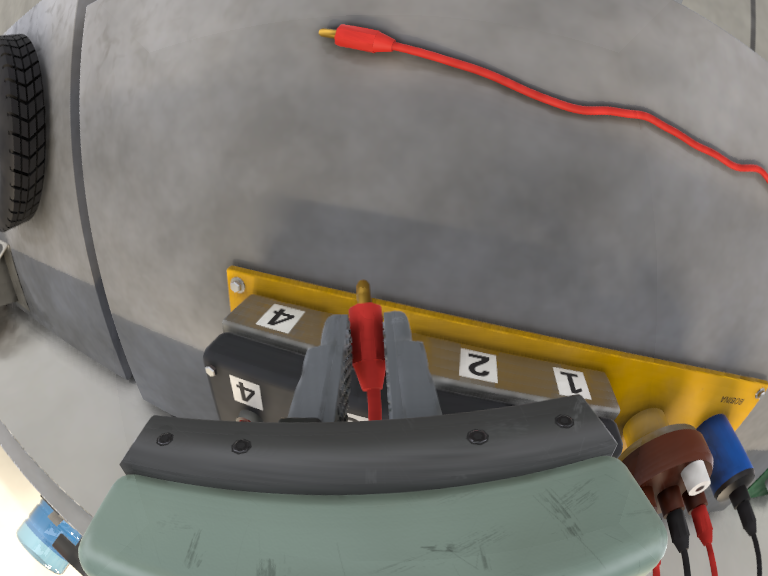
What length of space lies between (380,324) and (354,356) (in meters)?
0.02

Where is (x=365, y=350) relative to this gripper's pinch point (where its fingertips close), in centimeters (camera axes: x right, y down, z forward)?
(-0.1, 0.7, -0.9)

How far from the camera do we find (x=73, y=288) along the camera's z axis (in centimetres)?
45.1

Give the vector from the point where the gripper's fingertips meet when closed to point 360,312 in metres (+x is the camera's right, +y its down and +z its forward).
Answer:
(-0.003, -0.009, -0.001)

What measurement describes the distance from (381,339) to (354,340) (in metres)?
0.01

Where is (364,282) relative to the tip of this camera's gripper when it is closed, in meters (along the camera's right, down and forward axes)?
(-0.002, -0.023, 0.011)

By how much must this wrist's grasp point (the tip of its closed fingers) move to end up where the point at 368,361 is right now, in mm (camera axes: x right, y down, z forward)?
(1, 12, -10)

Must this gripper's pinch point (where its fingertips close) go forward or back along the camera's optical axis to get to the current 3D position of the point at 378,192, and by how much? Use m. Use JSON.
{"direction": "forward", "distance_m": 0.090}

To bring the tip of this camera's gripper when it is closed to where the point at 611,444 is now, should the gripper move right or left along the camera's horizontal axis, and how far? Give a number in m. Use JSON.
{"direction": "right", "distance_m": 0.056}

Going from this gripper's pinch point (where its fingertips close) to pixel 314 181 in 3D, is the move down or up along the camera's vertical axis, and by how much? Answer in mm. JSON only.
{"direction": "up", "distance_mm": 103}

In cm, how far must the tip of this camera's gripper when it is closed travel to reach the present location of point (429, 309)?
13.4

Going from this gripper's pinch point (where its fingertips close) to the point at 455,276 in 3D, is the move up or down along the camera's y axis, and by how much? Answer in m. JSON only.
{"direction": "up", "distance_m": 0.030}

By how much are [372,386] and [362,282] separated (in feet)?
0.17

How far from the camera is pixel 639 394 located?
0.27 m

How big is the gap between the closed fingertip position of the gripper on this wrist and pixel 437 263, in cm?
12.3

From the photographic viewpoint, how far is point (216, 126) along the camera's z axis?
0.25 m

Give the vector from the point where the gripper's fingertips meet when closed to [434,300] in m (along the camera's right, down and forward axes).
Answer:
(0.049, -0.010, 0.121)

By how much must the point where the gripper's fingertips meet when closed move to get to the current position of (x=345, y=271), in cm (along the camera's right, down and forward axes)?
(-2.4, -3.4, 12.7)

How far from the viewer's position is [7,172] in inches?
10.64

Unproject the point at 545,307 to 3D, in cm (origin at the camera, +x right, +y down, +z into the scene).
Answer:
(13.2, 1.6, 26.4)
